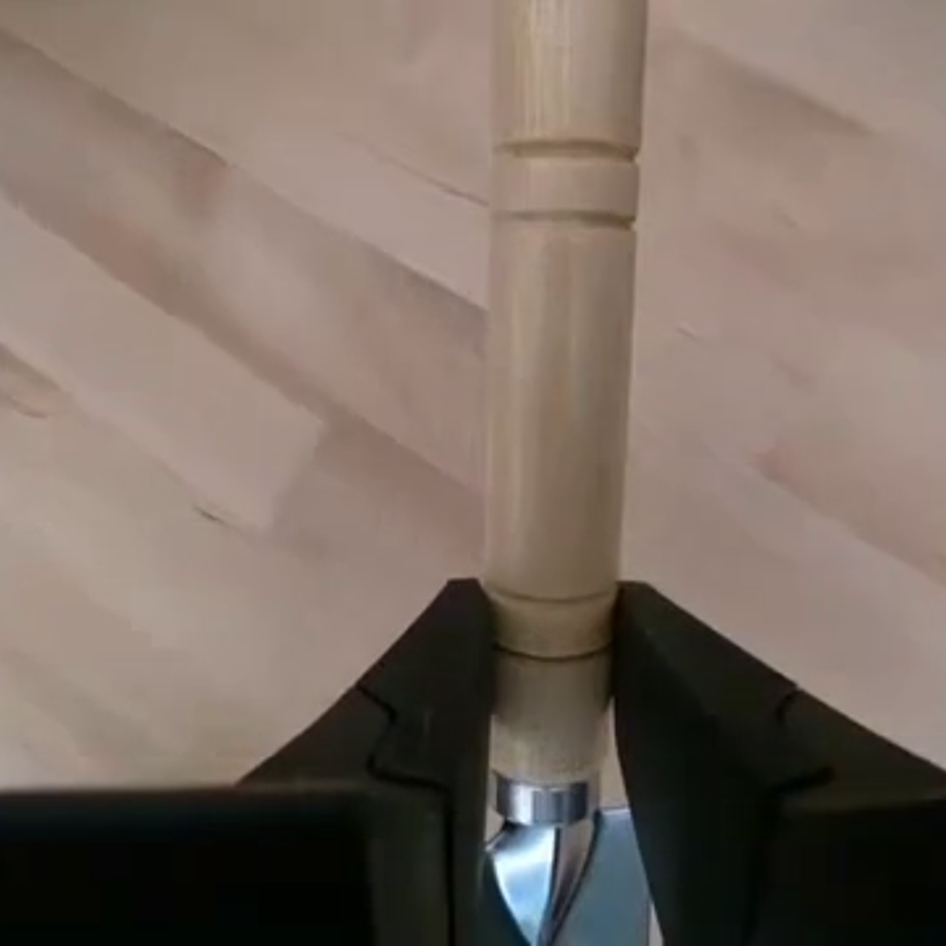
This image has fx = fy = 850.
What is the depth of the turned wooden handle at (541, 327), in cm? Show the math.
Physical size ≈ 1.6 cm
Opposite edges: (490, 326), (629, 329)
Apparent size = √((629 - 490)² + (329 - 326)²) = 139 px
Depth = focal length × physical size / apparent size = 850 × 1.6 / 139 = 9.8 cm
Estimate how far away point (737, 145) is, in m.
0.232
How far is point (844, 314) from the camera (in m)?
0.223
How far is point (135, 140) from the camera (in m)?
0.280
